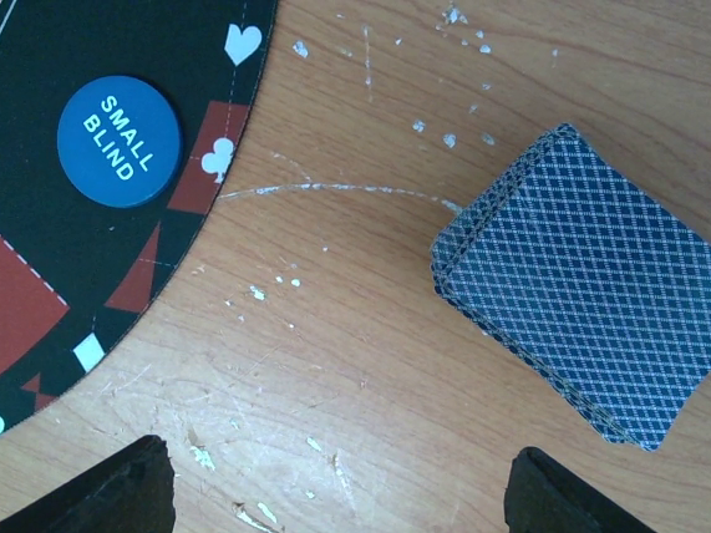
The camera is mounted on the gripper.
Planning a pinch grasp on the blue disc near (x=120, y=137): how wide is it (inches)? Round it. About 2 in across.
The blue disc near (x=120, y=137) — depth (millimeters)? Close to 182 mm.
